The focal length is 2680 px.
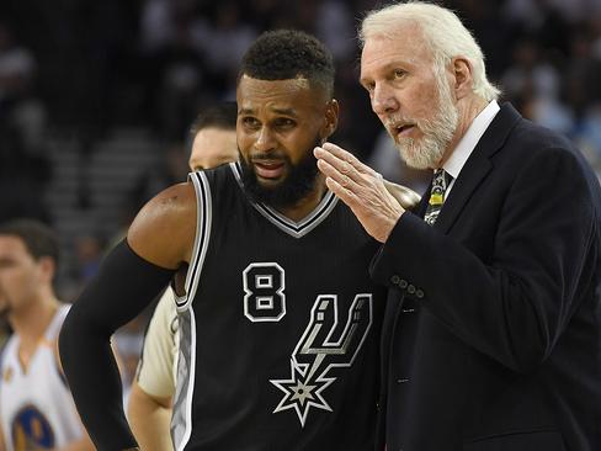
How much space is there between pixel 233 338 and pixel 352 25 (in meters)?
23.8

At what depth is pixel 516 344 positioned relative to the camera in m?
6.66

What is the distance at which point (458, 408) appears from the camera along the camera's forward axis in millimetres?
6950

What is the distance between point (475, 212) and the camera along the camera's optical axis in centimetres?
705

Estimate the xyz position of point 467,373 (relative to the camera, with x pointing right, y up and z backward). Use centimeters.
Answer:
(43, -39, -697)

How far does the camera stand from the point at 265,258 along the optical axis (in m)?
7.83

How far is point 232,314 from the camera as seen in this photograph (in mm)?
7767

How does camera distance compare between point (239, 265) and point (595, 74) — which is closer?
point (239, 265)

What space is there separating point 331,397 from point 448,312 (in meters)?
1.16

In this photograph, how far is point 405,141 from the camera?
24.3ft

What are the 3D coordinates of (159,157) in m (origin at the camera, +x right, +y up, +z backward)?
(-1.63, 0.79, -31.00)

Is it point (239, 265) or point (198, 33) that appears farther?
point (198, 33)

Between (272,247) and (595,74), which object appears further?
(595,74)

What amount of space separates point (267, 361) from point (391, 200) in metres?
0.96

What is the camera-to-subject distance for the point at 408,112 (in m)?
7.32

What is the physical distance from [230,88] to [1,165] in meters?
3.08

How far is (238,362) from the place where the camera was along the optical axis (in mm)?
7744

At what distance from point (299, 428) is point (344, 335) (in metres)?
0.31

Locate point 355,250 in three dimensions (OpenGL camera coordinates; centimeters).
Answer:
(16, -8, -800)

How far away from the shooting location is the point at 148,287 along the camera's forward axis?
7.77 metres

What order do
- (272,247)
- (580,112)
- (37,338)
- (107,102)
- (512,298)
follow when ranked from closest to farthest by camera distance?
(512,298) < (272,247) < (37,338) < (580,112) < (107,102)

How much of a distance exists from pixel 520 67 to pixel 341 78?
216 cm

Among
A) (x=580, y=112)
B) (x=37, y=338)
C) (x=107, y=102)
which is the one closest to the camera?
(x=37, y=338)
